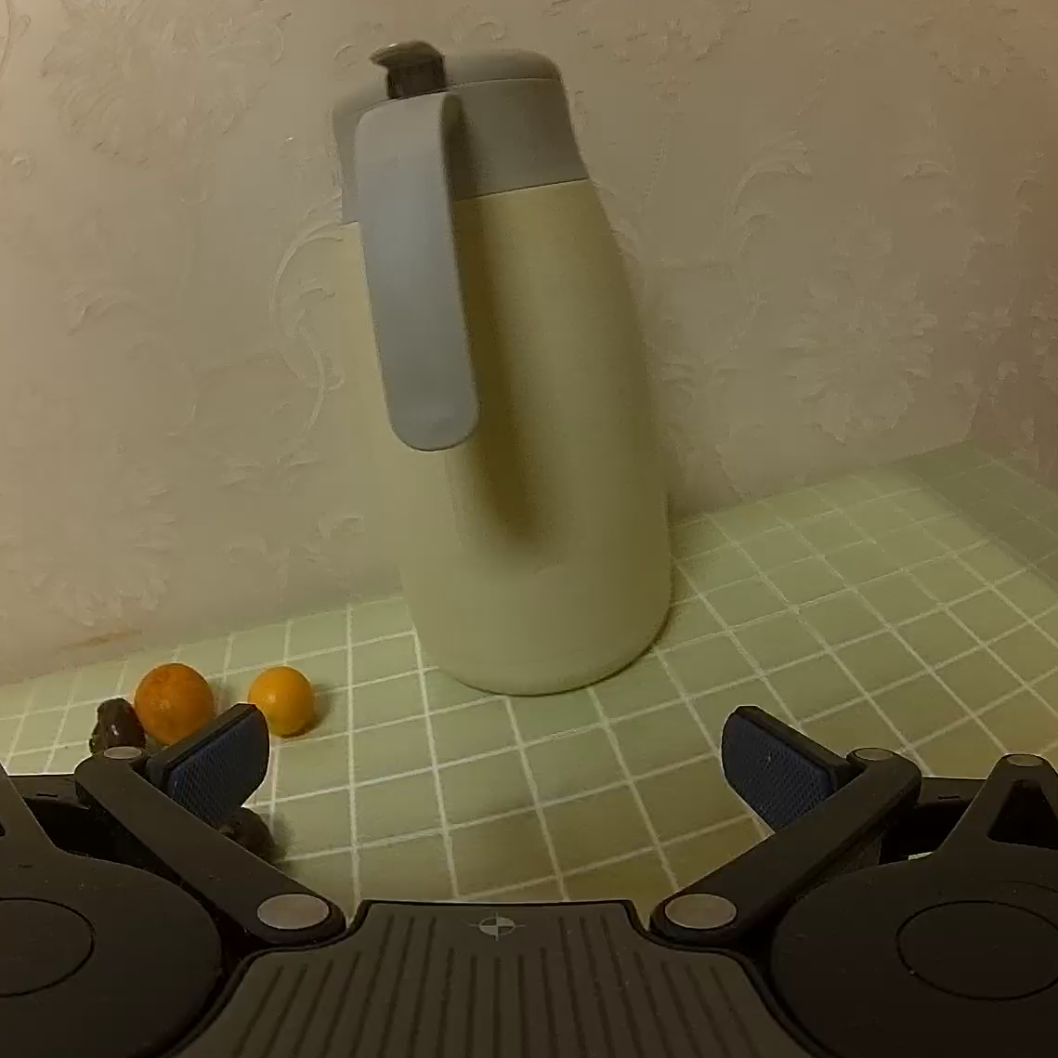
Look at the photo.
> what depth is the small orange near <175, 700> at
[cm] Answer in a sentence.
The camera sees the small orange near <175, 700> at a depth of 31.8 centimetres.
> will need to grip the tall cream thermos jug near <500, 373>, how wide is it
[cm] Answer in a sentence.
A gripper closing on the tall cream thermos jug near <500, 373> needs an opening of about 11.5 centimetres.
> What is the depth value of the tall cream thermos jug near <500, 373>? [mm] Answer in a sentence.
From the lens, the tall cream thermos jug near <500, 373> is about 240 millimetres away.
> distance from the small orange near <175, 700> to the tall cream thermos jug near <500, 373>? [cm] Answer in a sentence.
The small orange near <175, 700> and the tall cream thermos jug near <500, 373> sit about 22.7 centimetres from each other.
